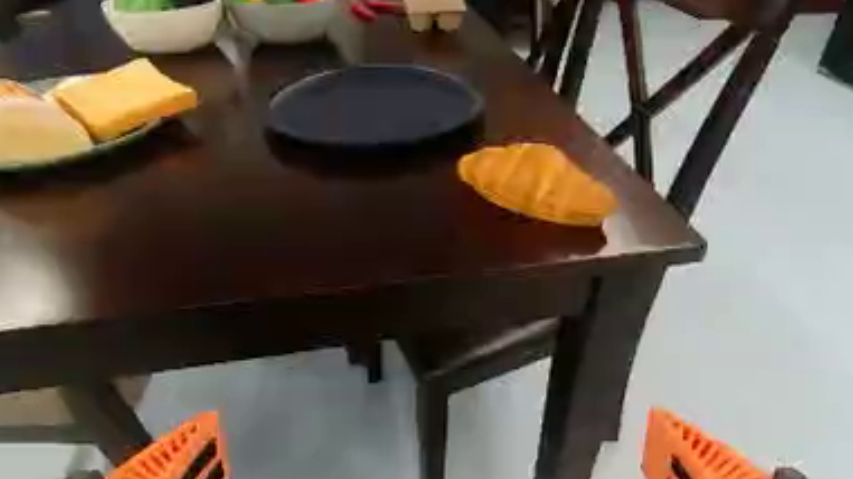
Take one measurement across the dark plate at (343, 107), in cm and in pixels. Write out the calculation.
Actual span ≈ 24.4 cm
Edge pixels: (269, 107), (482, 107)
Span in the image = 482 - 269 = 213 px
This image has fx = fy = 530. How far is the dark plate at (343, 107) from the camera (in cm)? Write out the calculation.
Depth = focal length · actual span / span in the image = 530 · 24.4 / 213 = 60.7 cm
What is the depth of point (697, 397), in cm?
122.4
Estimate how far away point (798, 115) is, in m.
2.510
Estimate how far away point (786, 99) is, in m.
2.661
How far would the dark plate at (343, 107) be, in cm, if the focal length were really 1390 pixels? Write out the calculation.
Depth = focal length · actual span / span in the image = 1390 · 24.4 / 213 = 159.2 cm
